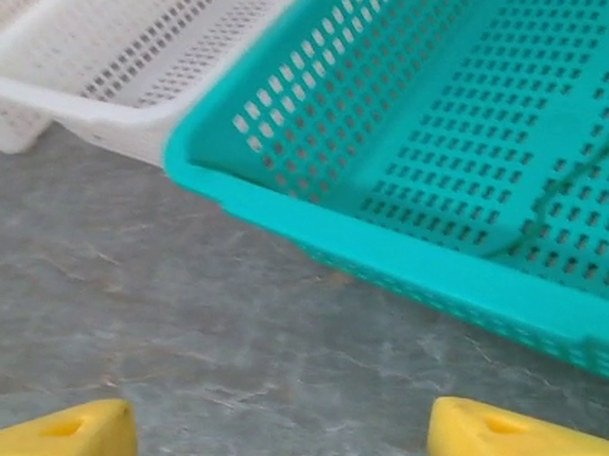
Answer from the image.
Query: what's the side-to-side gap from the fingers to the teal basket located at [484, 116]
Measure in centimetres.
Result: right by 12.7 centimetres
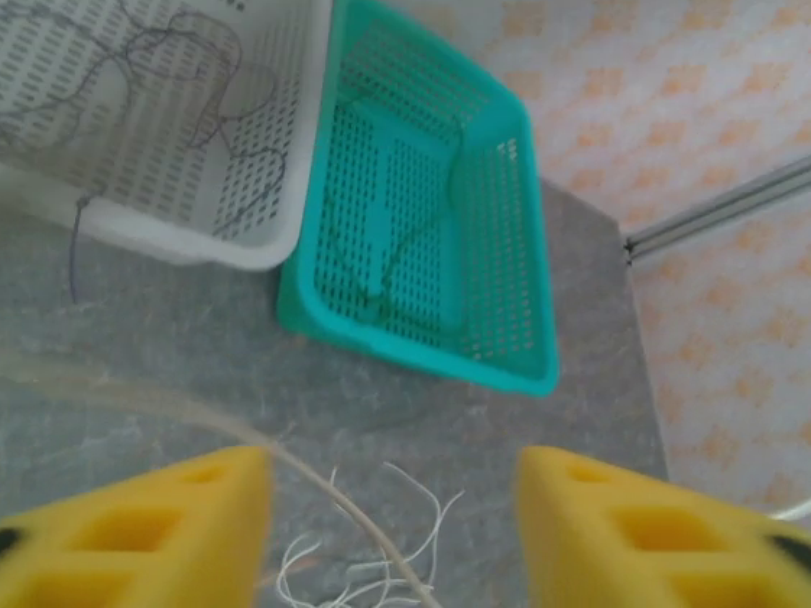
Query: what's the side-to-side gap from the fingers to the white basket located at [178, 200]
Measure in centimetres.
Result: left by 16.8 centimetres
